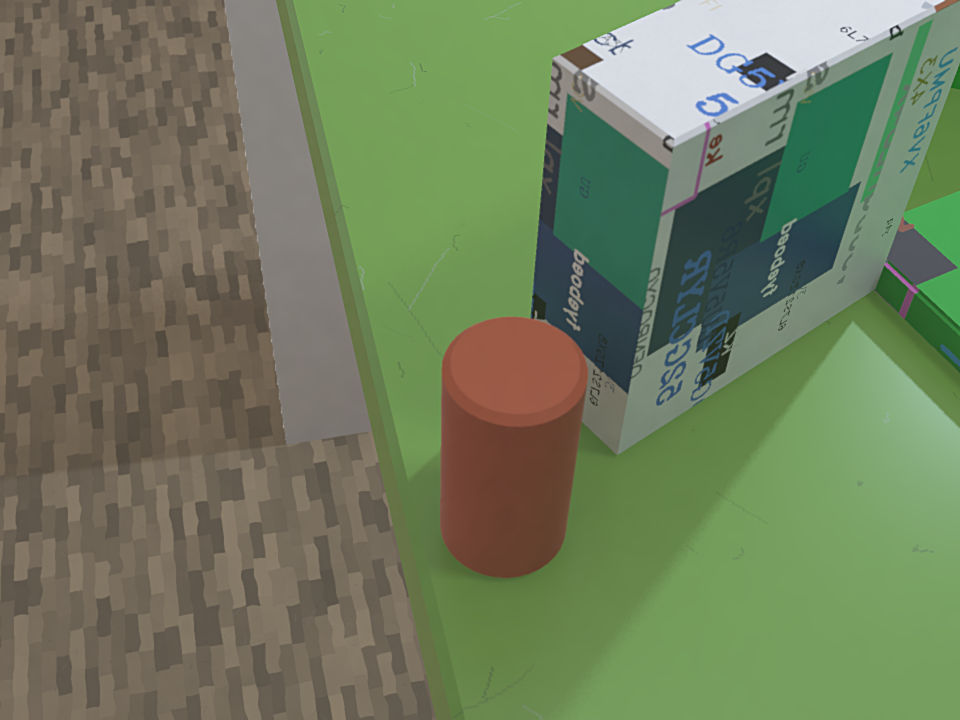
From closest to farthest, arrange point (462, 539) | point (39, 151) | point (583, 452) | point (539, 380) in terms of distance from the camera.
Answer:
point (539, 380)
point (462, 539)
point (583, 452)
point (39, 151)

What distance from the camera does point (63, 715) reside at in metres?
0.952

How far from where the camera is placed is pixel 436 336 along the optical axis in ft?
0.901

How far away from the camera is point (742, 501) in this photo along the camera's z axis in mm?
247

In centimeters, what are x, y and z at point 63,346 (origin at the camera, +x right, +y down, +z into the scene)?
(-40.0, -1.3, 120.2)

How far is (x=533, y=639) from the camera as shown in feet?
0.740

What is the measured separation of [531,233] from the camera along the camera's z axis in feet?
0.977

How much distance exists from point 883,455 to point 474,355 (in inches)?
3.90

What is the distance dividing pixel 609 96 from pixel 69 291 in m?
1.135

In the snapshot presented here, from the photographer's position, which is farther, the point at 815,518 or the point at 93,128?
the point at 93,128

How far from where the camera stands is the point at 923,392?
0.879 ft

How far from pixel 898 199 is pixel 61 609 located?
2.932ft

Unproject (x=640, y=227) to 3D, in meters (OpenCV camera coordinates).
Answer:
(0.027, -0.022, 0.211)

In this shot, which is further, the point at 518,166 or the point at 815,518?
the point at 518,166

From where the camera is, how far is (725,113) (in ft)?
0.654

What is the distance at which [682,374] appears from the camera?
249 millimetres

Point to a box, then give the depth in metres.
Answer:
[727, 186], 0.213 metres

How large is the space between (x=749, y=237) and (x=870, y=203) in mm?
41
